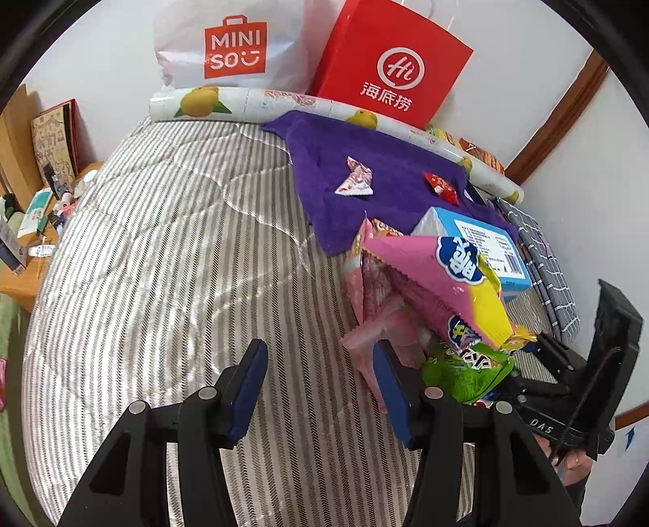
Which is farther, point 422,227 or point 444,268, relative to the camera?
point 422,227

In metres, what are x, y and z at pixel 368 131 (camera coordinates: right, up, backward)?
(0.078, 0.240, -0.338)

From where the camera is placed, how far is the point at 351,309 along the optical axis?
0.649 feet

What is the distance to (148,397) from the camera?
0.116 m

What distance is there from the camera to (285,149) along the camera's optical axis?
297 millimetres

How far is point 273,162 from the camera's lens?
0.271 meters

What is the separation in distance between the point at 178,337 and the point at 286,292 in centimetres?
8.7

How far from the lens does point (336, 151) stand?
321 mm

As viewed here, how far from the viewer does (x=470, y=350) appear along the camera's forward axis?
0.452 ft

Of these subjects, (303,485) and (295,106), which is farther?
(295,106)

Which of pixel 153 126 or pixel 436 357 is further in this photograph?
pixel 153 126

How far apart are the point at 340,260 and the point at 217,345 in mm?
126

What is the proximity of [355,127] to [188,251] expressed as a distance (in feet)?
1.012

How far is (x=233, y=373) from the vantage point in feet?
0.286

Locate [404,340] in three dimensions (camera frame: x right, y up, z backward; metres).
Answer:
(0.055, -0.038, -0.152)

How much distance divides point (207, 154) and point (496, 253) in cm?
34.7

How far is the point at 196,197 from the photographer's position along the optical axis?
211mm
